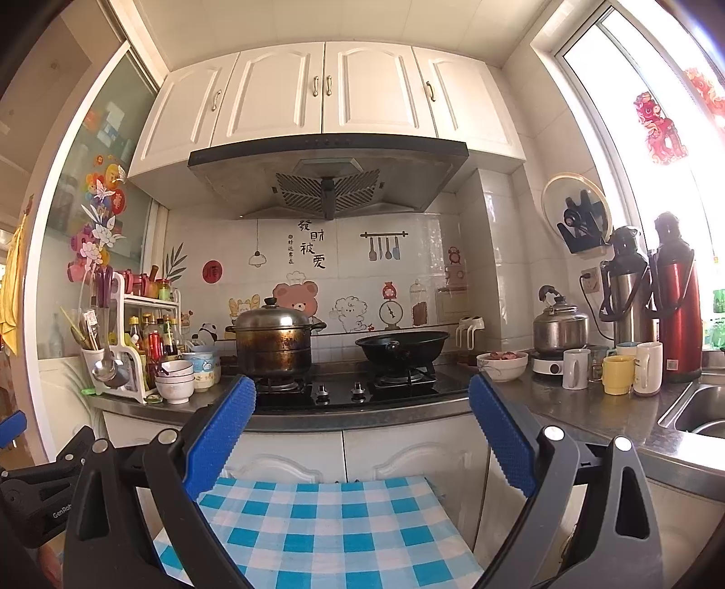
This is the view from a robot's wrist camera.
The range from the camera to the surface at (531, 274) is 100 centimetres.
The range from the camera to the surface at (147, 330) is 73 centimetres.
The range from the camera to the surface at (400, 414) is 63 centimetres.
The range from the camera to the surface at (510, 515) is 50 centimetres.
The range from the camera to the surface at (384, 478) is 63 centimetres.
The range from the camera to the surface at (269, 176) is 87 centimetres.
